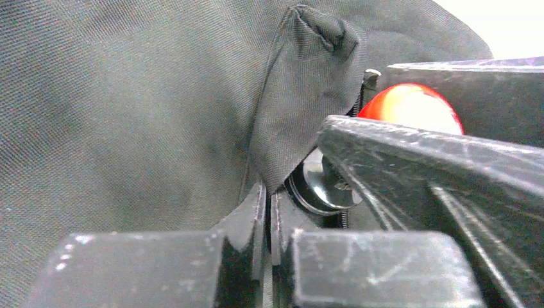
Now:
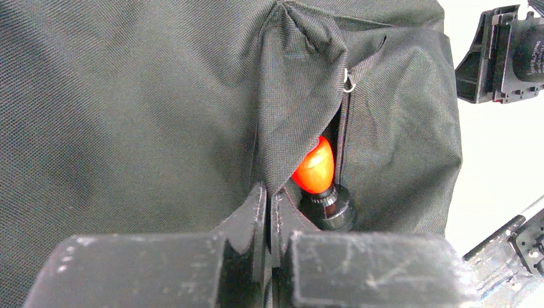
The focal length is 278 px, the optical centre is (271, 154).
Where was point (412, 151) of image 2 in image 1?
hidden
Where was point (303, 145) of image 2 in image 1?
moved
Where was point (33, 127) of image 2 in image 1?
out of view
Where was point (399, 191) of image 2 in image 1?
hidden
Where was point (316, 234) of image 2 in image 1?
on the gripper
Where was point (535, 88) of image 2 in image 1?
out of view
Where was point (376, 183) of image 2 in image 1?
hidden
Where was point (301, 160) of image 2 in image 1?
moved
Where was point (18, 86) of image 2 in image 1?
out of view
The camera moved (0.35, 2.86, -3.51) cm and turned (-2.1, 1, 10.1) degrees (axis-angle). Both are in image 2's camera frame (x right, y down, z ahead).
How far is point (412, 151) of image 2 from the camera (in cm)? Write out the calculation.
In image 1: hidden, so can't triangulate
Depth ≈ 21.8 cm
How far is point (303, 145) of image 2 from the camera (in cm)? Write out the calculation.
In image 1: it moved, so can't triangulate
Depth ≈ 13.6 cm
